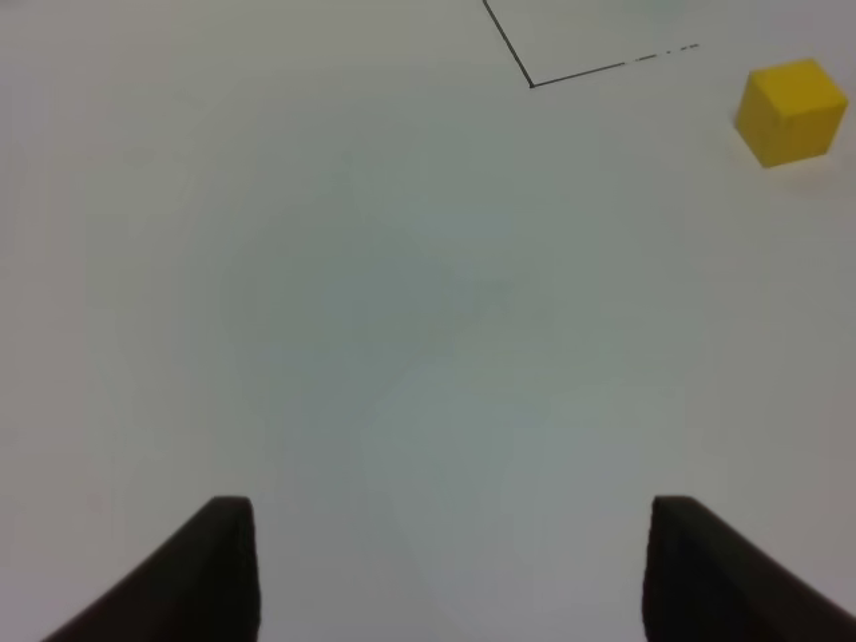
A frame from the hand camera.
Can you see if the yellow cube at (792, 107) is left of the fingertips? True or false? false
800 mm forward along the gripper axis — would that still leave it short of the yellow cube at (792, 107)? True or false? false
